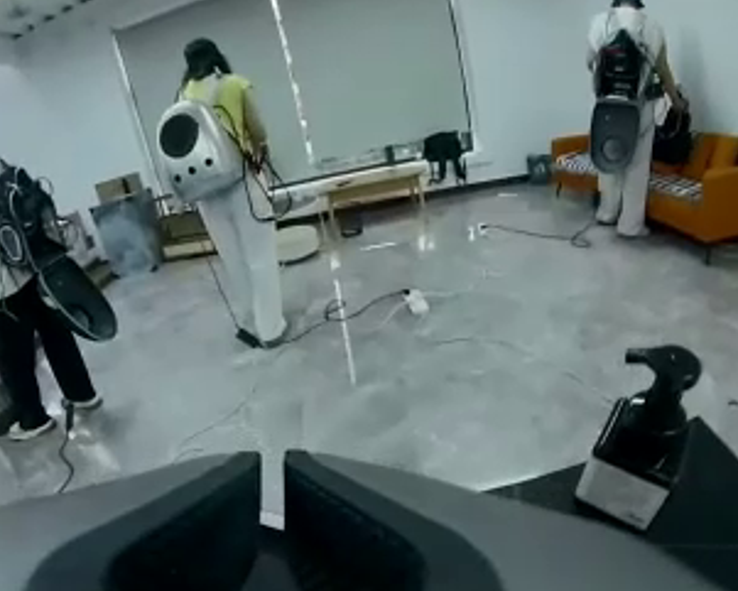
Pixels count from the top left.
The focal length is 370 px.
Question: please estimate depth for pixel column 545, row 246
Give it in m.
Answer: Roughly 2.55 m from the viewpoint.

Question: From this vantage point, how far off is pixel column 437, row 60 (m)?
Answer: 3.51 m from the camera.

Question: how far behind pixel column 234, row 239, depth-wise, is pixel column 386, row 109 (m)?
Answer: About 1.94 m.

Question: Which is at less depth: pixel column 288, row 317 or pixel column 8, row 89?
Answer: Pixel column 288, row 317 is in front.

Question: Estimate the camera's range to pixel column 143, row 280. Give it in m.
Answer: Pixel column 143, row 280 sits about 3.12 m away.

